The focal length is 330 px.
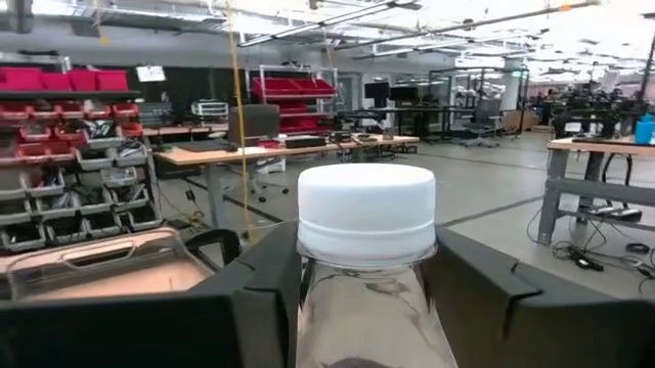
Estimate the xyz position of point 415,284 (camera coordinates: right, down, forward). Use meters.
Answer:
(0.023, 0.026, 0.090)

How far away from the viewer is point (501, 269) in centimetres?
7.3

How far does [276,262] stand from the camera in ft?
0.248

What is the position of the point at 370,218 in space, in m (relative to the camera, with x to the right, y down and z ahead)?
(0.011, 0.008, 0.086)

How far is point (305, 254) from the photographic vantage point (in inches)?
3.63

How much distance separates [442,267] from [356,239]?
0.026 meters

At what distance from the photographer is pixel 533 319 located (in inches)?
2.37

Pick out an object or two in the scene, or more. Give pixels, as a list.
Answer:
- clear bottle (365, 306)

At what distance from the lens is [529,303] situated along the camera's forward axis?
6.1cm

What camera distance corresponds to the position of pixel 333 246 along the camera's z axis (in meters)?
0.088

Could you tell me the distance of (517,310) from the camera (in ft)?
0.211

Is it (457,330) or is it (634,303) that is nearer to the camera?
(634,303)

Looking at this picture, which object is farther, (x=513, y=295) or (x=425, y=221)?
(x=425, y=221)

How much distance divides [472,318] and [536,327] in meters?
0.022

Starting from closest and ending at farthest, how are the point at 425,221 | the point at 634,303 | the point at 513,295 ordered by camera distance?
1. the point at 634,303
2. the point at 513,295
3. the point at 425,221

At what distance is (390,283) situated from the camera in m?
0.088

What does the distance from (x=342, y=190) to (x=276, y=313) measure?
0.034m

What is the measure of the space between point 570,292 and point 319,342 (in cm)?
5.9
